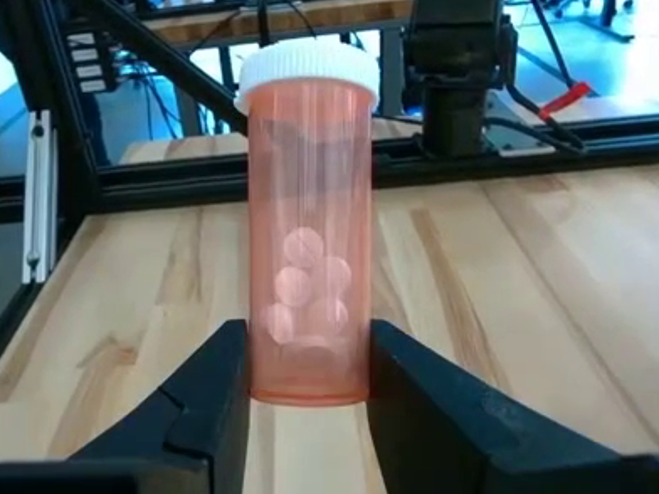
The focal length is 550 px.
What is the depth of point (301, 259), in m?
0.093
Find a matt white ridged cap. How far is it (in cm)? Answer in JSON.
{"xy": [306, 57], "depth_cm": 9.1}
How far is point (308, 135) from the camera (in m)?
0.092
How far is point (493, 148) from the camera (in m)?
0.499
